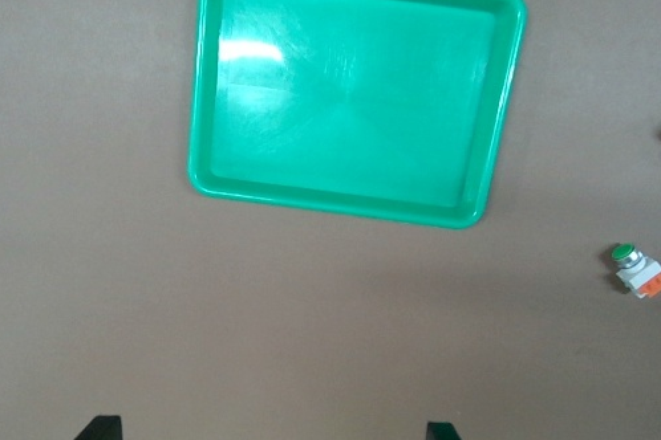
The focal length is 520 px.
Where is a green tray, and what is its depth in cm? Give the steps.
Location: (351, 86)
Edge pixels: (195, 71), (504, 110)
Size in pixels = sqrt((504 - 195)^2 + (110 - 71)^2) = 311 px
Actual size ≈ 33.4 cm
Distance = focal length * actual size / size in pixels = 520 * 33.4 / 311 = 55.8 cm
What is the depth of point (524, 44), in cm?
54.9
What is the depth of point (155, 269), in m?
0.636
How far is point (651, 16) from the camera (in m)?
0.538
